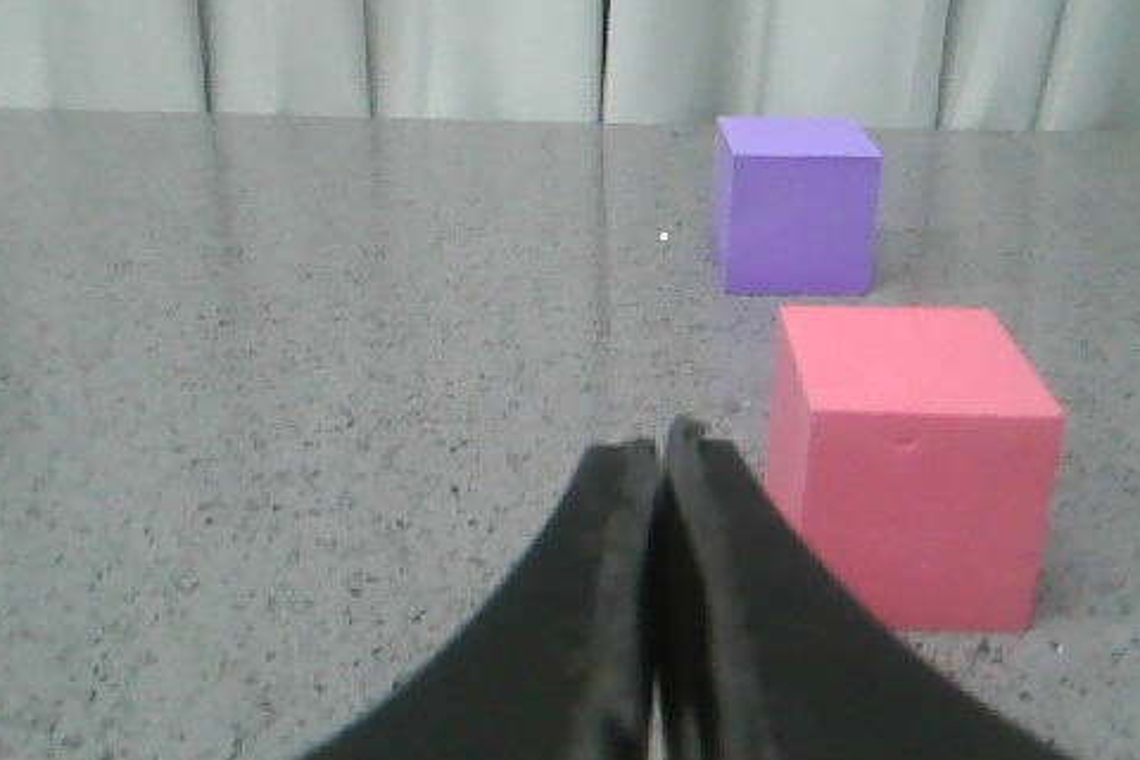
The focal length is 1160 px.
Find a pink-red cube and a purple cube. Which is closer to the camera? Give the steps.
Pink-red cube: pixel (915, 466), depth: about 27.0 cm
Purple cube: pixel (794, 203), depth: about 46.5 cm
Comparison: 27.0 < 46.5
Closer to the camera: pink-red cube
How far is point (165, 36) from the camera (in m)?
0.695
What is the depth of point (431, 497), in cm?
33.3
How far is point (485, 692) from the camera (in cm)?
7.2
